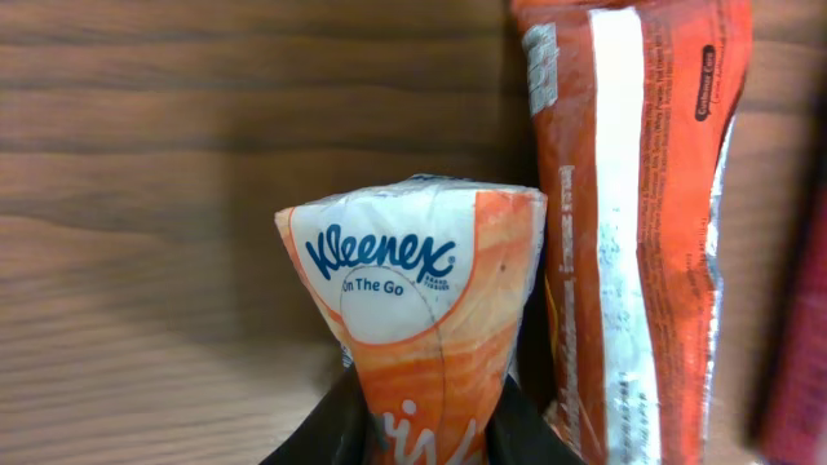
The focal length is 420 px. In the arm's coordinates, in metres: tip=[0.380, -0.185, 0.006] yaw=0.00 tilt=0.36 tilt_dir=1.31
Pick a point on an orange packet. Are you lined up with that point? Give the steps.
Orange packet: pixel (638, 62)
Going straight down, the gripper lands at: (412, 382)
Offset right in the image ≈ 0.041 m
Offset up in the image ≈ 0.068 m
Image right, in the arm's axes = (cos(yaw), sin(yaw)) = (cos(0.00), sin(0.00)) = (1.000, 0.000)
Image up, in the arm's axes = (-sin(yaw), cos(yaw)) = (0.000, 1.000)
Move = offset right × image right + offset up × image up = 0.041 × (1.000, 0.000) + 0.068 × (0.000, 1.000) = (0.041, 0.068) m
Goal = tip + move = (0.380, -0.185) + (0.041, 0.068) = (0.421, -0.117) m
Length of the move = √(0.041² + 0.068²) = 0.079 m
Lined up (within 0.02 m)? 0.079 ≥ 0.02, so no
